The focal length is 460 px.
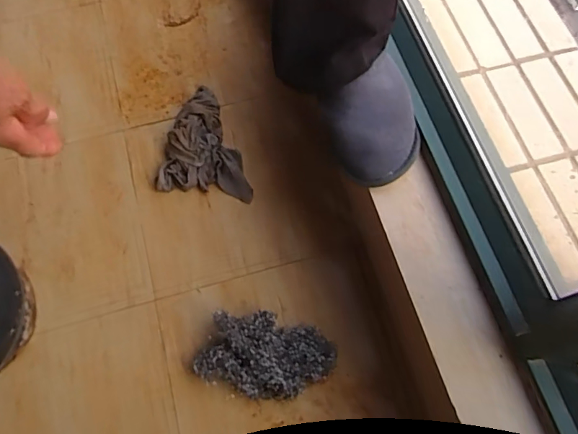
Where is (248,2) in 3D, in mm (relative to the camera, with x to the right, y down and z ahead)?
(-80, -424, 909)

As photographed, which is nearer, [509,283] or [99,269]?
[509,283]

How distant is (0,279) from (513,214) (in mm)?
615

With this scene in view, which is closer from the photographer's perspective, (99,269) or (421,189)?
(421,189)

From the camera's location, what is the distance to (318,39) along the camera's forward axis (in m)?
0.480

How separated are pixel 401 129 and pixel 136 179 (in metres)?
0.421

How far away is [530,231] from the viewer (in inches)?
19.21

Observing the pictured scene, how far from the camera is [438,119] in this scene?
560mm

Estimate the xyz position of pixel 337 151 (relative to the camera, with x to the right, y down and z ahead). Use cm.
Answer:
(5.9, -8.0, 56.1)

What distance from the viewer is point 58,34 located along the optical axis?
0.840 metres

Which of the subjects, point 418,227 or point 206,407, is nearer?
point 418,227

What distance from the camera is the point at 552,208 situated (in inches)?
21.41

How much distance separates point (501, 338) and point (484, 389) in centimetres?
5.7

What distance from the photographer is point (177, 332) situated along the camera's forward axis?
0.642m

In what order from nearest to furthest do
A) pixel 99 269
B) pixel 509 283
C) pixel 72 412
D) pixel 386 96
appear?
pixel 509 283 < pixel 386 96 < pixel 72 412 < pixel 99 269

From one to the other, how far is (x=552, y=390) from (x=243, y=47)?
2.355 feet

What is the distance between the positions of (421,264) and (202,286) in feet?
1.041

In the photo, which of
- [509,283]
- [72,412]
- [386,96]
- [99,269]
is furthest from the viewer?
[99,269]

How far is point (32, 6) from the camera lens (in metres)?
0.870

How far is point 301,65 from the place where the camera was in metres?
0.499

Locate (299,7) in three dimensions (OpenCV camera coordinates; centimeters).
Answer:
(1.0, -19.8, 43.4)

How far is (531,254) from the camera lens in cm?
48.0

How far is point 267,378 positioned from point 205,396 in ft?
0.311
